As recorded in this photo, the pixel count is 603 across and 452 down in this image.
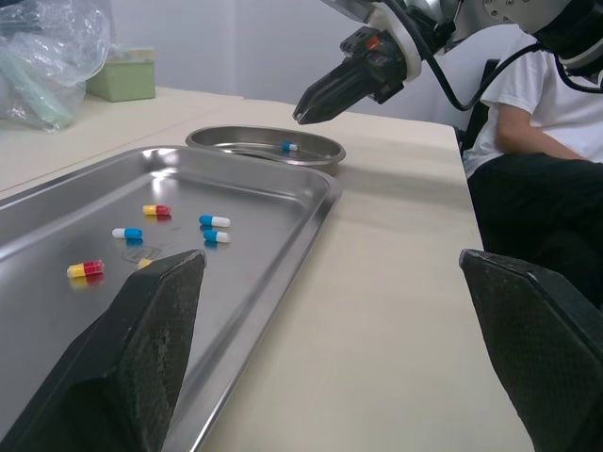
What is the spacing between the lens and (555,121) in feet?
3.040

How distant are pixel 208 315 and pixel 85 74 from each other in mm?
523

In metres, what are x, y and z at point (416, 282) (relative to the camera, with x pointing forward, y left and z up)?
(0.242, -0.074, -0.037)

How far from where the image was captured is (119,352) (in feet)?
0.187

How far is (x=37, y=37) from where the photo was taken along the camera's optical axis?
0.536m

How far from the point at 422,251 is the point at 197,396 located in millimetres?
194

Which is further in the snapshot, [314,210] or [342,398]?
[314,210]

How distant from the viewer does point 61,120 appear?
0.484 meters

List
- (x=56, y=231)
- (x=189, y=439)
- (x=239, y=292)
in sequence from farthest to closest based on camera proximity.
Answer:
(x=56, y=231) → (x=239, y=292) → (x=189, y=439)

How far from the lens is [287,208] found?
0.323m

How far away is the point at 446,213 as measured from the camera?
1.109 feet

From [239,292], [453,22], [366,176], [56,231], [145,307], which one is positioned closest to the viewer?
[145,307]

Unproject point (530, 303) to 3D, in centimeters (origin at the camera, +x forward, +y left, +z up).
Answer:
(7.1, -4.4, -1.5)

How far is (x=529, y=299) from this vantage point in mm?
71

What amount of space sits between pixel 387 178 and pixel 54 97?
1.467ft

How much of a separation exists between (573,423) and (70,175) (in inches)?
13.34

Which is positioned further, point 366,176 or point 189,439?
point 366,176

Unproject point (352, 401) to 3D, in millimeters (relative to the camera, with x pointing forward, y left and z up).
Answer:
(162, -22, -77)

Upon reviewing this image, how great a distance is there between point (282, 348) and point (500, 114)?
0.961 m

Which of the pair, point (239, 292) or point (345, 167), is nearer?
point (239, 292)

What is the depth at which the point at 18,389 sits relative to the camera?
0.509ft

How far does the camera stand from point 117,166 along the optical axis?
1.095ft

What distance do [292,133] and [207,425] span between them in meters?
0.384
